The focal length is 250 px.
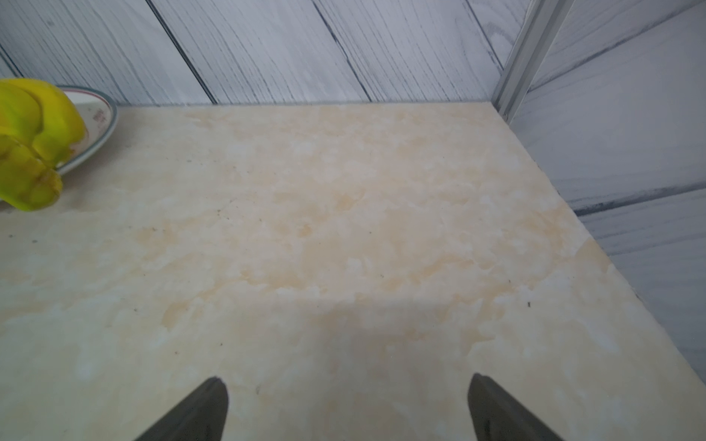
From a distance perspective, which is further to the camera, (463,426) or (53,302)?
(53,302)

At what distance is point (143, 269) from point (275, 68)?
0.28 m

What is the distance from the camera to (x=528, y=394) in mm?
147

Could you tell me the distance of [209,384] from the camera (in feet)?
0.27

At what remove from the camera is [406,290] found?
0.18 meters

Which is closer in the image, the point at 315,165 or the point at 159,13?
the point at 315,165

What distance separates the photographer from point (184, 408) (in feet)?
0.23

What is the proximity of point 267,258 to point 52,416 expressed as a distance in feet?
0.45

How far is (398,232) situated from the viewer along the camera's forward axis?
0.21m

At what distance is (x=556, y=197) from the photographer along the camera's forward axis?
0.814 feet

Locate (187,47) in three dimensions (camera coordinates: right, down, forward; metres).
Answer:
(-0.209, -0.203, 0.323)

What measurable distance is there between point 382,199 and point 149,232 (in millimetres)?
197

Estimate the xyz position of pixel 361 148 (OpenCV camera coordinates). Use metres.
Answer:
(0.009, -0.073, 0.281)

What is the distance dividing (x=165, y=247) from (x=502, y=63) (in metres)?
0.45

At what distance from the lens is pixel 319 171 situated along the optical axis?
256mm

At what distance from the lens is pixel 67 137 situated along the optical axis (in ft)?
0.72

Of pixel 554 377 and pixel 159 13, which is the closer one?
pixel 554 377

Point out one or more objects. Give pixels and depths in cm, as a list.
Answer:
- round plate (106, 114): 26.7 cm
